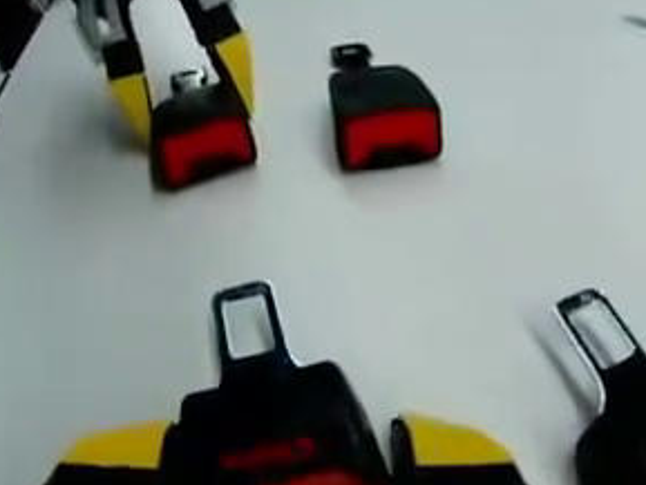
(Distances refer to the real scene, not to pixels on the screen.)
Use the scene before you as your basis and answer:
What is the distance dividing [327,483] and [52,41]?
2.227ft

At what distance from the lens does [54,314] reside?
175mm

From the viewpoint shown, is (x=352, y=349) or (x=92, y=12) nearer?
(x=352, y=349)

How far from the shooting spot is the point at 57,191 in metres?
0.244

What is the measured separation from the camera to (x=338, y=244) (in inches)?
7.32

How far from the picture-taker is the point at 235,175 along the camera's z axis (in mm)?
230

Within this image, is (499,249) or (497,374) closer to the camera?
(497,374)

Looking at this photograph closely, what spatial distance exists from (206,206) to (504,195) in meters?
0.134

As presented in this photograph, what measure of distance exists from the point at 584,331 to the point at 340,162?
136 mm

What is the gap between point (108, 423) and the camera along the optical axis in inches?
5.39

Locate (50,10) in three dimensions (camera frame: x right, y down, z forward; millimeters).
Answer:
(-570, -495, 795)

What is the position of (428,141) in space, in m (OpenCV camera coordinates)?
(0.048, -0.045, 0.207)

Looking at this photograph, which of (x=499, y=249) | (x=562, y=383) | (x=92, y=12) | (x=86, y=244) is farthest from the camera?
(x=92, y=12)

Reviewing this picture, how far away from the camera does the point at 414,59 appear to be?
30.9cm

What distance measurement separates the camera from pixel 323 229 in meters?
0.194

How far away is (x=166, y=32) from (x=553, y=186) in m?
0.418

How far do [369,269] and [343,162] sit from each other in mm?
62

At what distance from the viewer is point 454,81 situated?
27.8 centimetres

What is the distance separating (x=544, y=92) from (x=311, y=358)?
217 millimetres

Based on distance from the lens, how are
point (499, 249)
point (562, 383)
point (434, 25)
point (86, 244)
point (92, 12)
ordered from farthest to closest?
point (434, 25) → point (92, 12) → point (86, 244) → point (499, 249) → point (562, 383)

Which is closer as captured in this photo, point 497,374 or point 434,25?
point 497,374

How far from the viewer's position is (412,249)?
18.0 cm

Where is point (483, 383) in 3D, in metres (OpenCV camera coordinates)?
(0.050, 0.043, 0.135)
